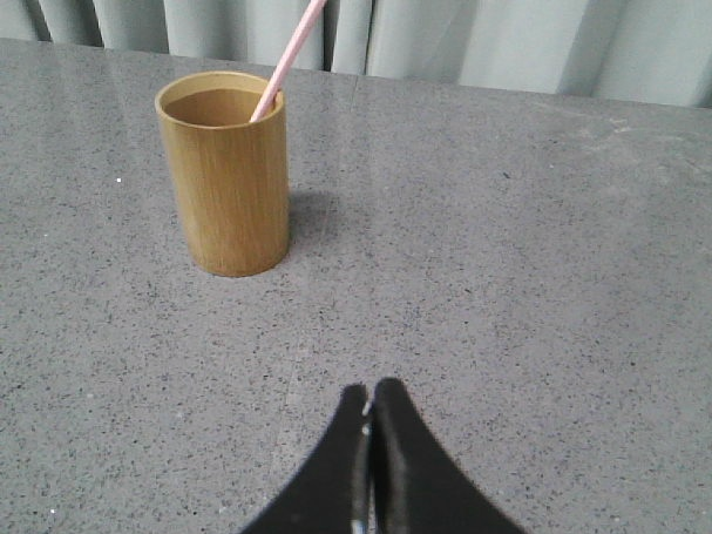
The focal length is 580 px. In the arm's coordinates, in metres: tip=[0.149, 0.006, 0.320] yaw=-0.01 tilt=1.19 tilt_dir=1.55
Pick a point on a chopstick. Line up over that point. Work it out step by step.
Chopstick: pixel (289, 56)
Where the gripper would land: below the image
Offset right in the image ≈ -0.056 m
Offset up in the image ≈ 0.314 m
Image right, in the arm's axes = (cos(yaw), sin(yaw)) = (cos(-0.01), sin(-0.01)) = (1.000, -0.010)
Image up, in the arm's axes = (-sin(yaw), cos(yaw)) = (0.010, 1.000)
Move = offset right × image right + offset up × image up = -0.056 × (1.000, -0.010) + 0.314 × (0.010, 1.000) = (-0.053, 0.315) m
Goal = tip + move = (0.149, 0.006) + (-0.053, 0.315) = (0.096, 0.321) m
Distance to move = √((-0.053)² + 0.315²) = 0.319 m
Lined up to begin with (within 0.02 m)? 0.319 ≥ 0.02, so no
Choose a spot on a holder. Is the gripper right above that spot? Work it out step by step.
Holder: pixel (231, 176)
Where the gripper would land: below the image
Offset right in the image ≈ -0.093 m
Offset up in the image ≈ 0.253 m
Image right, in the arm's axes = (cos(yaw), sin(yaw)) = (cos(-0.01), sin(-0.01)) = (1.000, -0.010)
Image up, in the arm's axes = (-sin(yaw), cos(yaw)) = (0.010, 1.000)
Move = offset right × image right + offset up × image up = -0.093 × (1.000, -0.010) + 0.253 × (0.010, 1.000) = (-0.090, 0.254) m
Goal = tip + move = (0.149, 0.006) + (-0.090, 0.254) = (0.059, 0.260) m
Distance to move = √((-0.090)² + 0.254²) = 0.269 m
Lined up (within 0.02 m)? 0.269 ≥ 0.02, so no
